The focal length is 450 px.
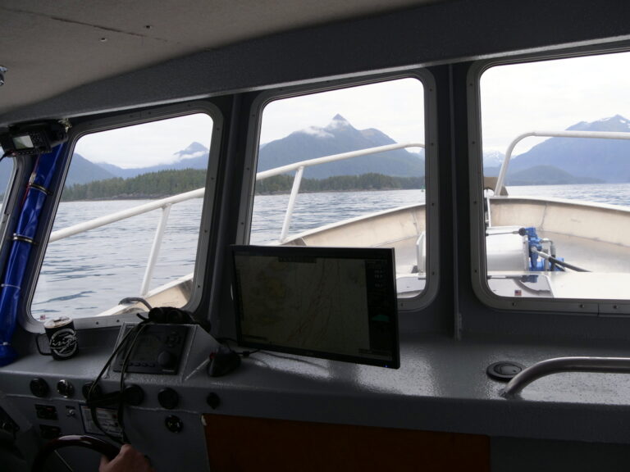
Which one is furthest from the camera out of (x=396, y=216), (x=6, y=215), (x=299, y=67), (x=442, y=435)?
(x=6, y=215)

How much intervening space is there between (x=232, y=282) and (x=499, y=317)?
1.12 m

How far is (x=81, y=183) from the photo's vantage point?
2.49 metres

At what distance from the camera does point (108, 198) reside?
8.05 feet

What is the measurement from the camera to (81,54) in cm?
180

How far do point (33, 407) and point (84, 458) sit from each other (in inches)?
12.8

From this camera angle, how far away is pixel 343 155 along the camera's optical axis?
2156mm

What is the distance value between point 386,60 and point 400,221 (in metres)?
0.73

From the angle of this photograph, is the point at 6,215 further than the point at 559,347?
Yes

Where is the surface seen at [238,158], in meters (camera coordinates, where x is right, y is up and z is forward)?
(-0.39, 0.39, 2.28)

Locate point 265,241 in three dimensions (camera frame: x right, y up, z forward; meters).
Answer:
(-0.25, -0.03, 2.31)

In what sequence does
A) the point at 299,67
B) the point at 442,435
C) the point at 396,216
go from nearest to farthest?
the point at 442,435
the point at 299,67
the point at 396,216

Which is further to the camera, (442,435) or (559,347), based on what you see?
(559,347)

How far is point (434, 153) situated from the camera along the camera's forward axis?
6.36ft

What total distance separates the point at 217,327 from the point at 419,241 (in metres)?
1.07

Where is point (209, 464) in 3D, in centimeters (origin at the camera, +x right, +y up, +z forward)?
(-40, -87, 172)

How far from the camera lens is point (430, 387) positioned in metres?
1.49

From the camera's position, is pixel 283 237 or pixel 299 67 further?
pixel 283 237

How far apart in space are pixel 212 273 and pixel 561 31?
1760 mm

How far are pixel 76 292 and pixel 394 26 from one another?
2.06 metres

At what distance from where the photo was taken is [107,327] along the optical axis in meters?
2.32

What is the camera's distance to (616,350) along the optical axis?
1.67 meters

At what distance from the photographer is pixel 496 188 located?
192 cm
